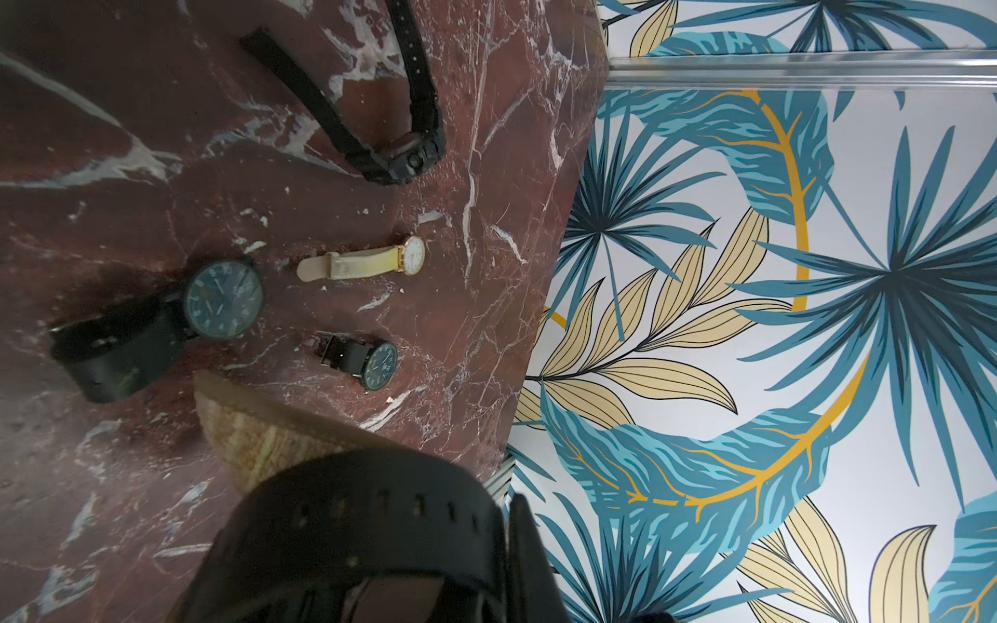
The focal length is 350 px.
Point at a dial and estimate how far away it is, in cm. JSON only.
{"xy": [223, 295], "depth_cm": 17.9}
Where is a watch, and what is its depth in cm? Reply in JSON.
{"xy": [365, 360], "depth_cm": 27.5}
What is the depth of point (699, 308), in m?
0.588
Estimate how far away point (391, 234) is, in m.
0.282
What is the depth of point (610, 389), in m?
0.648
